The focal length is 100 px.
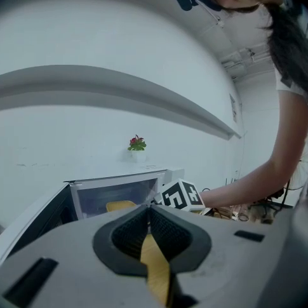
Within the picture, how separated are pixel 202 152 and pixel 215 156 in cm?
42.9

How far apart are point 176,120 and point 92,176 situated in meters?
0.83

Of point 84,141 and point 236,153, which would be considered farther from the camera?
point 236,153

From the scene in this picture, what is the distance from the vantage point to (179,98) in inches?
27.69

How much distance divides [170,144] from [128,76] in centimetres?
60.5

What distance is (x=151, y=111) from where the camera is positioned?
0.72m

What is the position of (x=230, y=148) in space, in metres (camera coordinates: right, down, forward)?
(1.698, -0.117, 1.828)

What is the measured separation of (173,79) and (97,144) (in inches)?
28.41

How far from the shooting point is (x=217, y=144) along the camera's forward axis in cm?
137.9

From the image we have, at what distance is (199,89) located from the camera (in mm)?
825

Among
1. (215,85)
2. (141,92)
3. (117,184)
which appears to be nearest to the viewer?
(117,184)

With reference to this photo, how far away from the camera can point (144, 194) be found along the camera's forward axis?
46.1cm

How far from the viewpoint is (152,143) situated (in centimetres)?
73.6

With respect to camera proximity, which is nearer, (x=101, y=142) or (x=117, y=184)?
(x=117, y=184)

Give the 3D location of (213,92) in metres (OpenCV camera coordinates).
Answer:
(0.784, -0.806, 1.022)

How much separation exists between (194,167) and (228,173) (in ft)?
4.66

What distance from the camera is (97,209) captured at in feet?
1.20

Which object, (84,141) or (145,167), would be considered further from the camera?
(84,141)

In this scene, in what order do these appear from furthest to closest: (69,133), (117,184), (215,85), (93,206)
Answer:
(215,85) → (69,133) → (93,206) → (117,184)

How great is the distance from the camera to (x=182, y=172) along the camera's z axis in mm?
408

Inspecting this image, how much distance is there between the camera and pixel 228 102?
1.36m

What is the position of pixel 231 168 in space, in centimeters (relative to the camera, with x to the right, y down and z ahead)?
(184.2, 33.7, 194.4)

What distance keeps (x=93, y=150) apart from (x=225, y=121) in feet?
5.41
